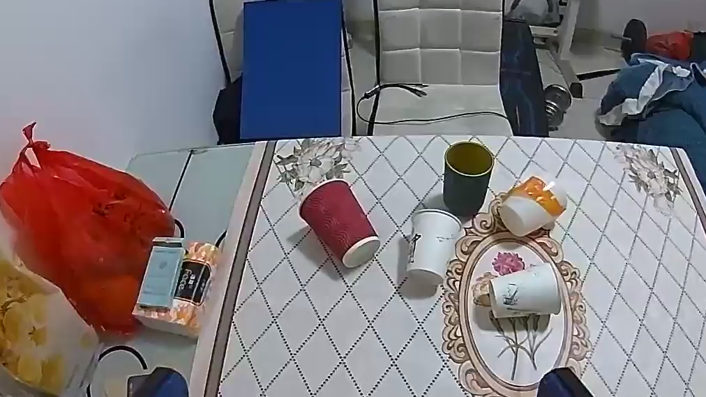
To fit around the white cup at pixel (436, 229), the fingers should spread 6 centimetres.
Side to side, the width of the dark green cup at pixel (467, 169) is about 7 centimetres.
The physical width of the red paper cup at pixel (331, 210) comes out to 7 centimetres.
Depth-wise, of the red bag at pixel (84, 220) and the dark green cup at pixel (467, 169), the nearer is the red bag.
